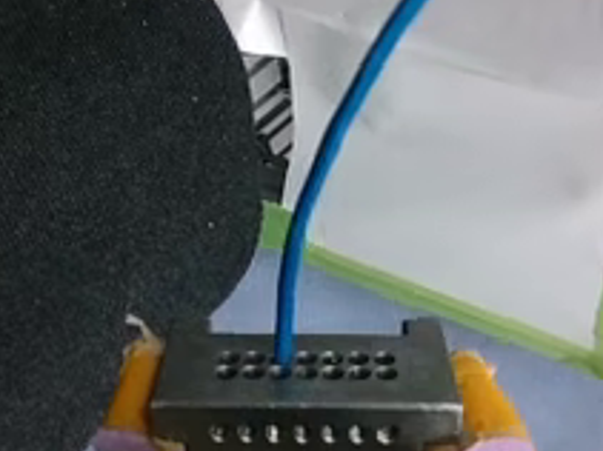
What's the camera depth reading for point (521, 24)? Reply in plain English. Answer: The camera sees point (521, 24) at a depth of 49.6 centimetres.
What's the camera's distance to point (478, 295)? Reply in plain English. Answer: The depth of point (478, 295) is 63.7 centimetres.
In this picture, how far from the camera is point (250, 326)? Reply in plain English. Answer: The depth of point (250, 326) is 82.7 centimetres.
